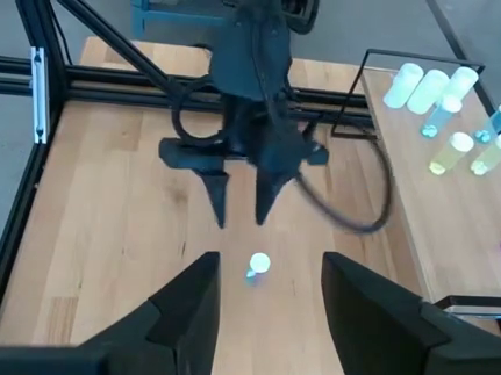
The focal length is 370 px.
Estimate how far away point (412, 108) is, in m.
0.571
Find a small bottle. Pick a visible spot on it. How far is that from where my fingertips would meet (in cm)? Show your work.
Where the fingertips would meet: at (266, 268), depth ≈ 10.9 cm
Small bottle: at (458, 145), depth ≈ 46.3 cm
Forward = object depth − fingertip depth = 46.3 − 10.9 = 35.4 cm
Right of the fingertips ≈ 27.6 cm
Down from the fingertips ≈ -9.3 cm
Distance = √(forward² + right² + down²) = √(35.4² + 27.6² + (-9.3)²) = 45.8 cm
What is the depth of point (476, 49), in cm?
259.2
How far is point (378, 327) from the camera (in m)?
0.071
